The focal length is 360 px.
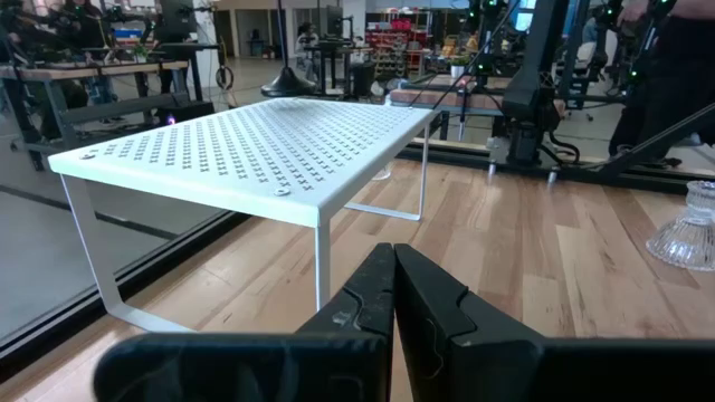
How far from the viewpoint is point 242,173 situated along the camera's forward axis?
24.7 centimetres

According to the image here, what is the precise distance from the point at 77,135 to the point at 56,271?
1.745 meters

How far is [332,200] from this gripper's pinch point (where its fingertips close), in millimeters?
111

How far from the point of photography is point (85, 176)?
0.268m

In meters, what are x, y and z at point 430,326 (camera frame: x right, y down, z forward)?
(0.013, 0.022, 0.066)

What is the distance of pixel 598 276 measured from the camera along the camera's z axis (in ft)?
1.351

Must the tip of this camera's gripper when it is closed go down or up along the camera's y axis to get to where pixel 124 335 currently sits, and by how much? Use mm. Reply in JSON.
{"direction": "down", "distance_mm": 98}

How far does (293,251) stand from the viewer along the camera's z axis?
447 millimetres

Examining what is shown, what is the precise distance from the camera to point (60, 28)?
2.867 meters

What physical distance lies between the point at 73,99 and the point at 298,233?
3534 millimetres

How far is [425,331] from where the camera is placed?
7.0 cm

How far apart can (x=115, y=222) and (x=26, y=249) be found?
44.4 centimetres

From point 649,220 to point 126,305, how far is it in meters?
0.696

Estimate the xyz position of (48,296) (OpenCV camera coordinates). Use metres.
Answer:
(-1.409, 0.416, 1.620)

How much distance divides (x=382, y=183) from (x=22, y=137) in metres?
3.851

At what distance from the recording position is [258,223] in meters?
0.514

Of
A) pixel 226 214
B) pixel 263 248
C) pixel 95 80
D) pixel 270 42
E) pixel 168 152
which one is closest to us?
pixel 168 152

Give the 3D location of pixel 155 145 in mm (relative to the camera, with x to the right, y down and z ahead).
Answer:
(-172, -50, 303)

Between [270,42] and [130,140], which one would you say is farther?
[270,42]

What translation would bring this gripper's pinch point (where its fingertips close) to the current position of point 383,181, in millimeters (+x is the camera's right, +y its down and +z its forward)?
(34, -62, 560)

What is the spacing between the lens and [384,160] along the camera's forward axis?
30.7 centimetres

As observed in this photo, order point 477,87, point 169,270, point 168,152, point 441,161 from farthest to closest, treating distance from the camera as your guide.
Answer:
point 477,87
point 441,161
point 169,270
point 168,152

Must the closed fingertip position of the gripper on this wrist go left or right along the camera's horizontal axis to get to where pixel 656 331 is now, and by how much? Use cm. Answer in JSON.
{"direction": "right", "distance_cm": 26.6}

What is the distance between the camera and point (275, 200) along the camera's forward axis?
0.686 feet

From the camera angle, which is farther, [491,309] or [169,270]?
[169,270]

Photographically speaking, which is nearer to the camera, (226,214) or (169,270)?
(169,270)

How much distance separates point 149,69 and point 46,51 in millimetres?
734
